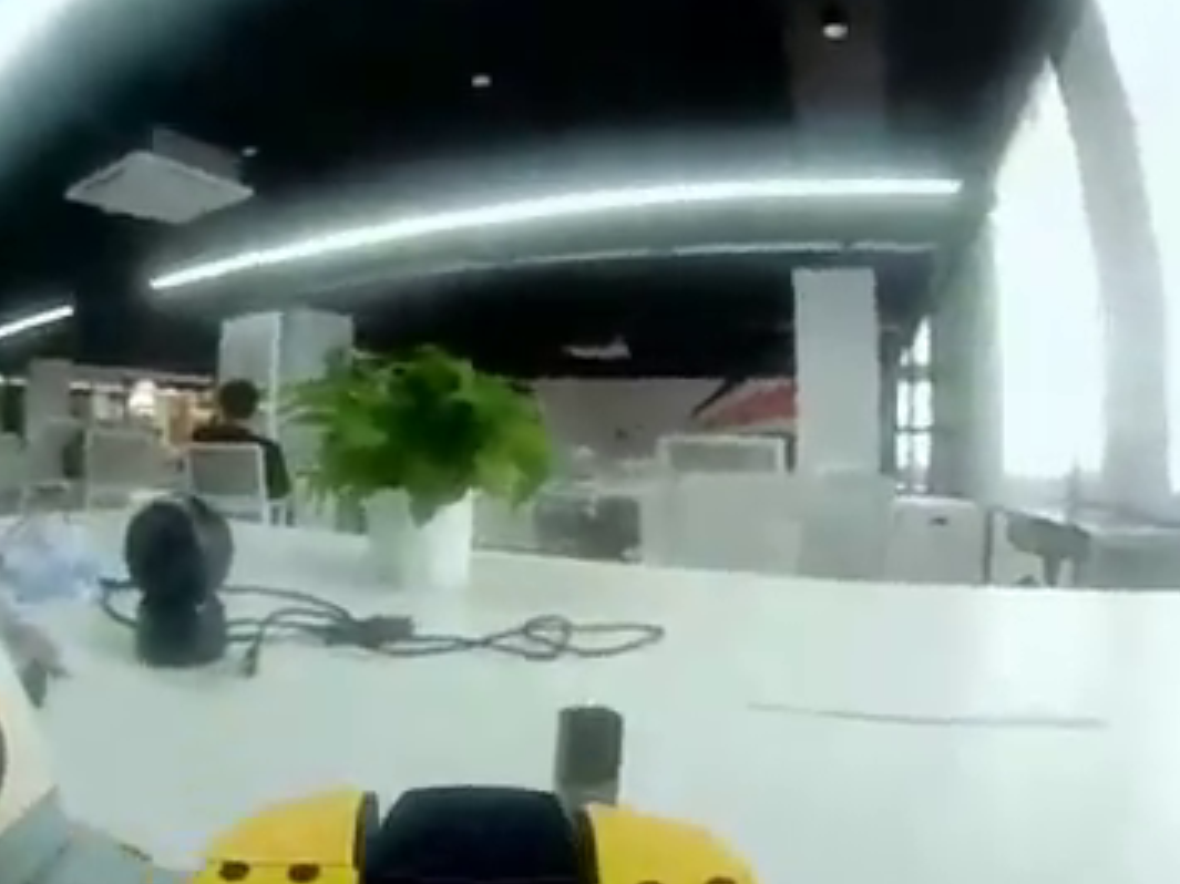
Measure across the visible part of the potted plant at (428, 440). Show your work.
Actual size ≈ 23.8 cm
Edges: (359, 500), (501, 379)
Size in the image = sqrt((501 - 359)^2 + (500 - 379)^2) = 187 px
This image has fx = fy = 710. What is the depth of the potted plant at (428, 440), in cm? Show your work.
Depth = focal length * actual size / size in the image = 710 * 23.8 / 187 = 90.4 cm
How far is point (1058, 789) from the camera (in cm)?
27.8
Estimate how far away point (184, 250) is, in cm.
449.4
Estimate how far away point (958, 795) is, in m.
0.301
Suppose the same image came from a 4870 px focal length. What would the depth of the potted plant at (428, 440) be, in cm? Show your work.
Depth = focal length * actual size / size in the image = 4870 * 23.8 / 187 = 619.8 cm
